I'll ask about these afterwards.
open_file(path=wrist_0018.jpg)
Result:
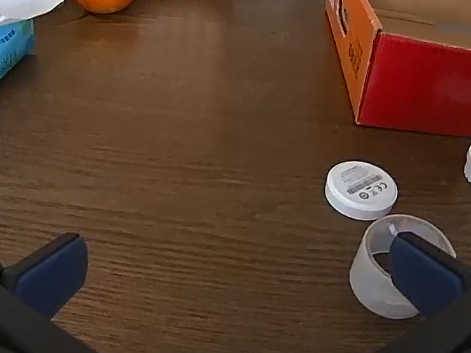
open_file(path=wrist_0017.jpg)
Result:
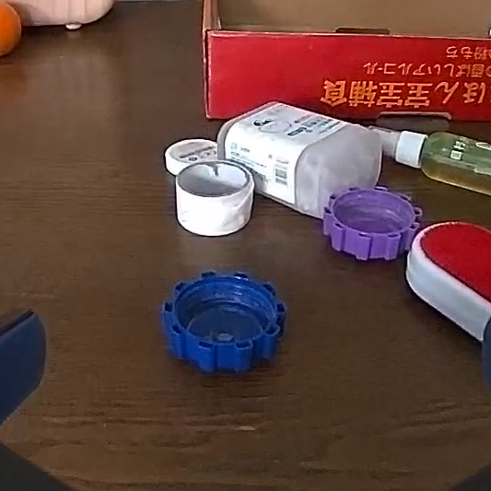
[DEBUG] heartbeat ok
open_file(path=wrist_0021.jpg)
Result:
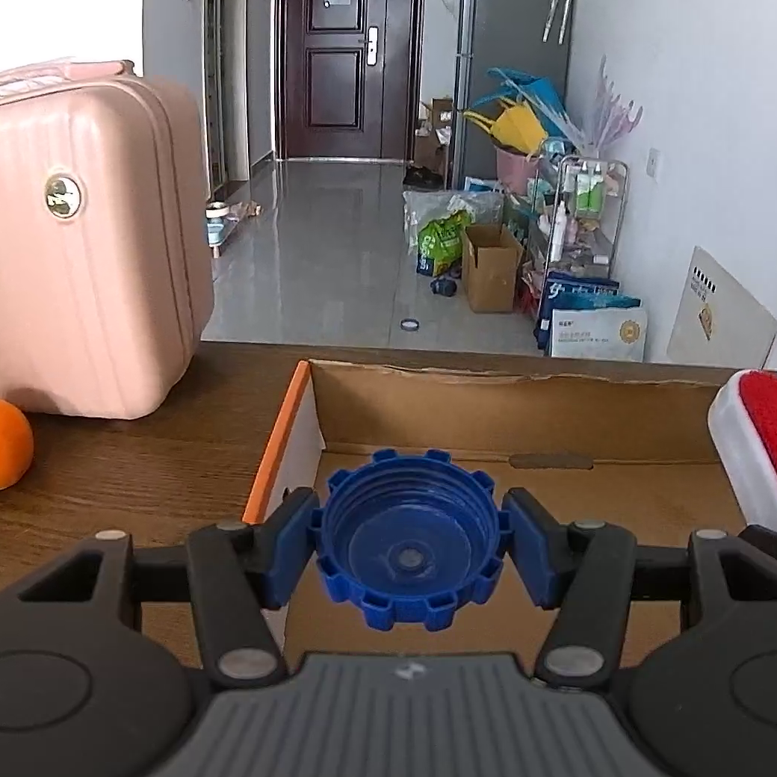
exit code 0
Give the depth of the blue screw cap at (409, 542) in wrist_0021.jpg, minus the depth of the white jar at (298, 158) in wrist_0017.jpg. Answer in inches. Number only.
-9.8
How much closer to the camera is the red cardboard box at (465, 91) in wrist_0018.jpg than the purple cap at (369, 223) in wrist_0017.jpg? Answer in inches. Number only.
3.5
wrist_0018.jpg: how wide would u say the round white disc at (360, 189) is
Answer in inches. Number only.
1.6
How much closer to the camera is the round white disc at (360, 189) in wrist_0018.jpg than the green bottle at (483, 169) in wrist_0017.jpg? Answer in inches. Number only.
6.8
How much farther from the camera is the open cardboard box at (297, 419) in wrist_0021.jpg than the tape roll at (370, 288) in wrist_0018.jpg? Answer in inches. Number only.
4.1
